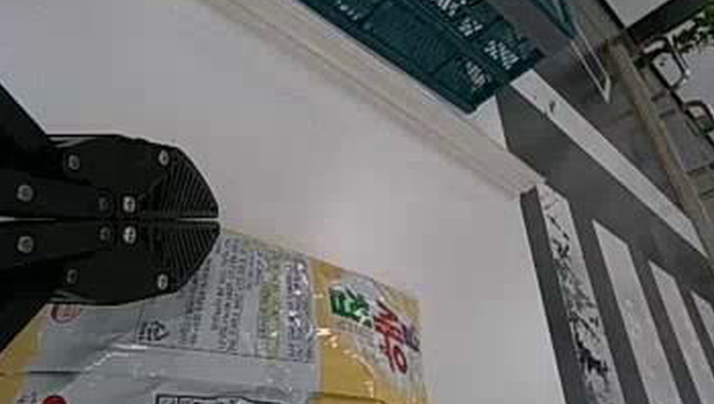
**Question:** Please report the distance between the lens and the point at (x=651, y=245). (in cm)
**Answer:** 387.6 cm from the camera.

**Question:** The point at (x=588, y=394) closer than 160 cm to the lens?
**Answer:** no

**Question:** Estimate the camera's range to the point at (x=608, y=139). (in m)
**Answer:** 4.514 m from the camera.

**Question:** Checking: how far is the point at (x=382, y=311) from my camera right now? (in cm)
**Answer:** 25.5 cm or so.

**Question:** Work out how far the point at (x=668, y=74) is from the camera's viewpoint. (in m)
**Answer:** The camera is 7.857 m from the point at (x=668, y=74).

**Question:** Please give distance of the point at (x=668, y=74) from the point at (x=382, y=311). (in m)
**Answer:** Just about 9.655 m.

